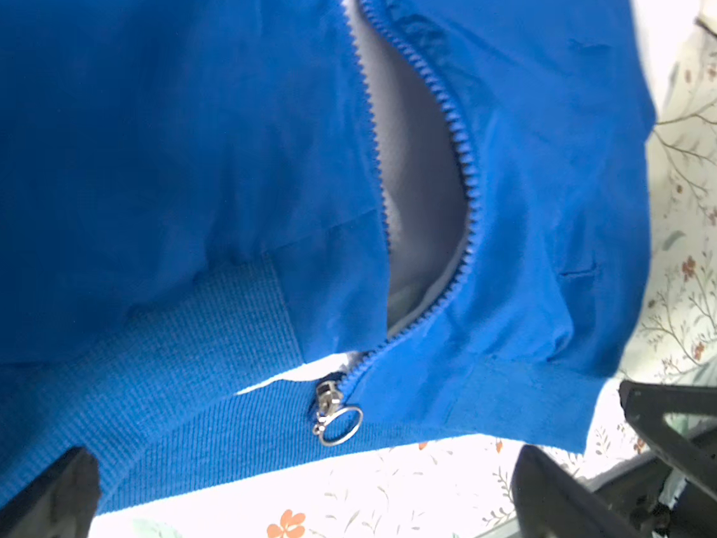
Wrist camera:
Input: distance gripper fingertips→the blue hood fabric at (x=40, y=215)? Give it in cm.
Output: Right now, the blue hood fabric at (x=40, y=215) is 8.6cm from the gripper tips.
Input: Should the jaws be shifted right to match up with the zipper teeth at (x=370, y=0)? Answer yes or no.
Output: Yes
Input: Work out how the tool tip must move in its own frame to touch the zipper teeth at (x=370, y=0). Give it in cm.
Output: The fingertips will meet the zipper teeth at (x=370, y=0) after a gripper-frame move of 2.5cm right, 8.6cm up and 10.6cm forward.
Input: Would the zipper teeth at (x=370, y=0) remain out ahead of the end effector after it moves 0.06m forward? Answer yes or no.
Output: Yes
